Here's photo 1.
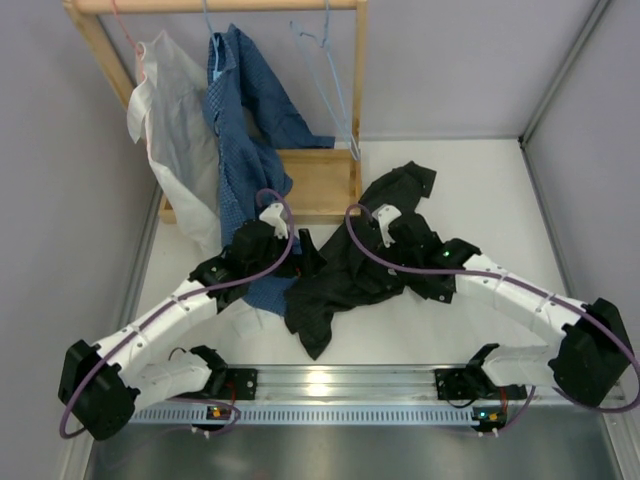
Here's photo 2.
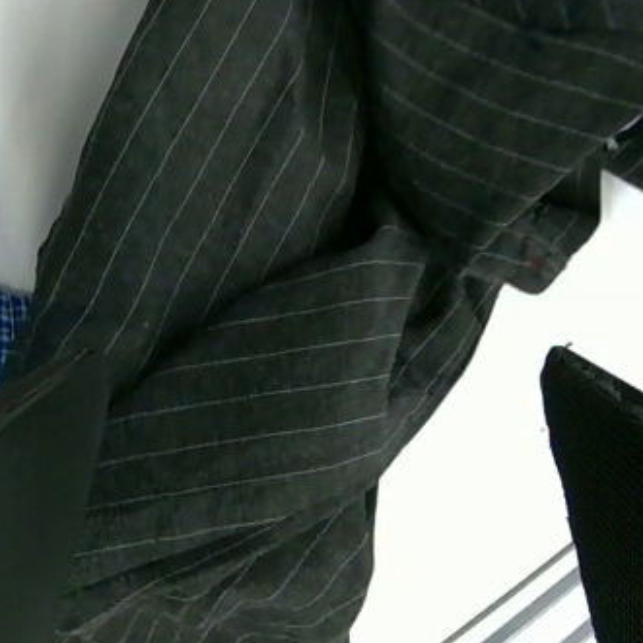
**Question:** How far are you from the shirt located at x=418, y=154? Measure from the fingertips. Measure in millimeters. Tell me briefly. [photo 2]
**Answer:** From the end effector fingertips to the shirt located at x=418, y=154 it is 118 mm.

